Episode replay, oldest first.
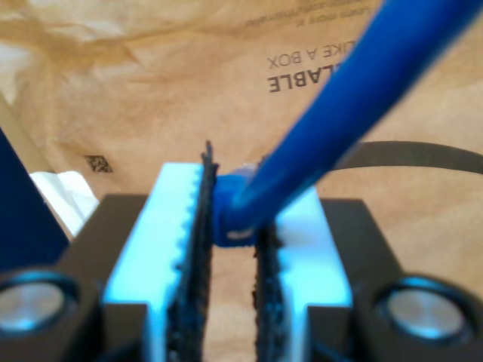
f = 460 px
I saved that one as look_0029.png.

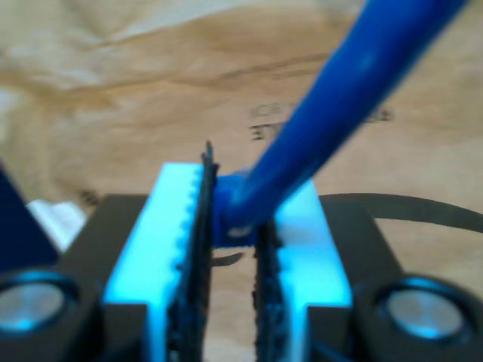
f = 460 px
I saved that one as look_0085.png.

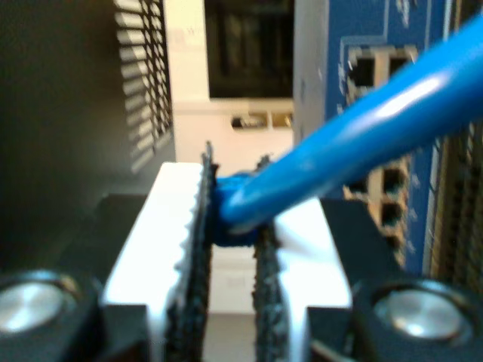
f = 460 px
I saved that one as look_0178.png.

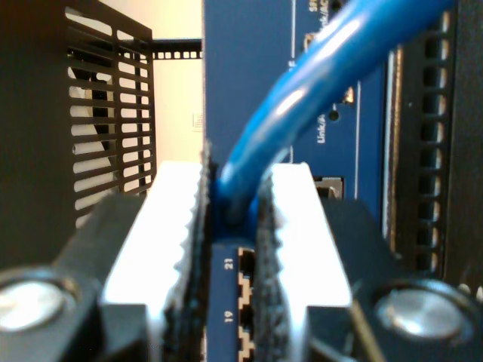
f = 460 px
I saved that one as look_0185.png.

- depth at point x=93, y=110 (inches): 14
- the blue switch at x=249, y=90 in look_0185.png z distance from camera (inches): 4
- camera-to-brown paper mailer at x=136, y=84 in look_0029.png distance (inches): 13
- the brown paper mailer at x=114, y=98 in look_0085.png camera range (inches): 12
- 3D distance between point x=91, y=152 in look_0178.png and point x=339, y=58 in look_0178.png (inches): 8
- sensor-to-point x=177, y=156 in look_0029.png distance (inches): 14
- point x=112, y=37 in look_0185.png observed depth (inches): 15
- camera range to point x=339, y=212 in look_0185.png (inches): 3
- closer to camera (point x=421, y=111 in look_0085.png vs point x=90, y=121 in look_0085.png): point x=421, y=111 in look_0085.png
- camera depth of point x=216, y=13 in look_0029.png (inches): 11
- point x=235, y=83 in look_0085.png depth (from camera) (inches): 12
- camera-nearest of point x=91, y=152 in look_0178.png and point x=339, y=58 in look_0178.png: point x=339, y=58 in look_0178.png
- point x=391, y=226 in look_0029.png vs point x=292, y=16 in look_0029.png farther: point x=391, y=226 in look_0029.png
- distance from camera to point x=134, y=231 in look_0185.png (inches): 3
